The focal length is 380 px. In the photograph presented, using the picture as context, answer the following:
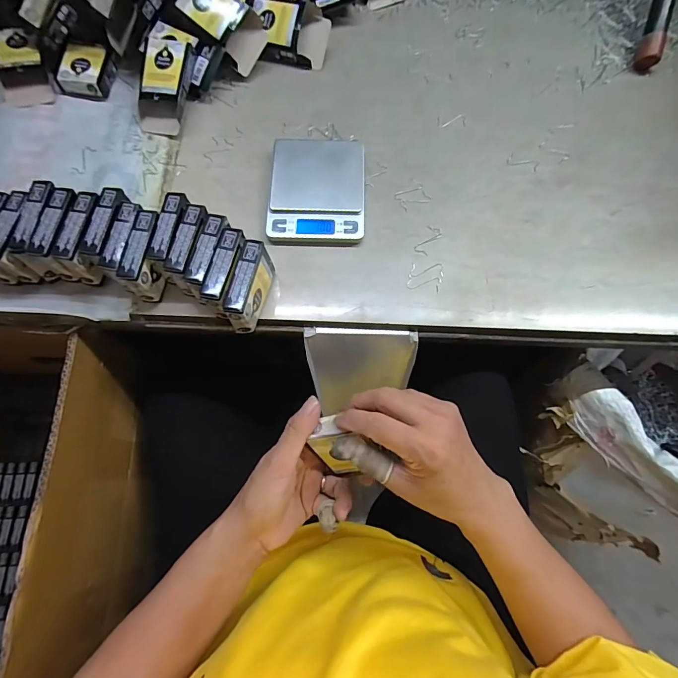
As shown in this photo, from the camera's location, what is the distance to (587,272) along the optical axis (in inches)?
16.12

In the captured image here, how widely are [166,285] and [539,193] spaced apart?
42.6cm

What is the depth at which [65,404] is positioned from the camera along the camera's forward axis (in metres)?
0.383

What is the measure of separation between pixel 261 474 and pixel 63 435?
0.763ft

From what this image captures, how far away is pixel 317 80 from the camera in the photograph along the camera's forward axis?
1.597 feet

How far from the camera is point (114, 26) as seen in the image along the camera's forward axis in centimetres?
46.3

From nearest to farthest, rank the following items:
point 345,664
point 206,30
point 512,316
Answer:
point 345,664 < point 512,316 < point 206,30

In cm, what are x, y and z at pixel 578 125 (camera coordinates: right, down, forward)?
(29.1, -26.0, 46.3)

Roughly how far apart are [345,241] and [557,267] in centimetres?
23.0

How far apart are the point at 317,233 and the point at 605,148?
14.19 inches

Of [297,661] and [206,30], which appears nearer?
[297,661]

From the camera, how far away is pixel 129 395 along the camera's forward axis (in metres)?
0.531

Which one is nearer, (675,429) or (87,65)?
(87,65)

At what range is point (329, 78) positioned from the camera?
0.485 m

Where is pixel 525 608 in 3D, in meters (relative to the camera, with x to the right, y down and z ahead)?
(0.147, 0.213, 0.301)

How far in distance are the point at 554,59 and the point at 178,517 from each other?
81.0 cm

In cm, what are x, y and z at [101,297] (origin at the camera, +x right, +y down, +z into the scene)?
(-24.3, -4.2, 39.0)

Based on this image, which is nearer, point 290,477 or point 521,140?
point 290,477

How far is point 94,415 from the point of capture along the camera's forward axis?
1.431ft

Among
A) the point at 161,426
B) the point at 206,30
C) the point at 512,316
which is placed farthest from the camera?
the point at 161,426

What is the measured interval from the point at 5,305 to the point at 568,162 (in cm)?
63.1

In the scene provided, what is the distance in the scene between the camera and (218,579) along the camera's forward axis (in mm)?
291

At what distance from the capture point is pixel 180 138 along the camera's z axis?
0.460 metres
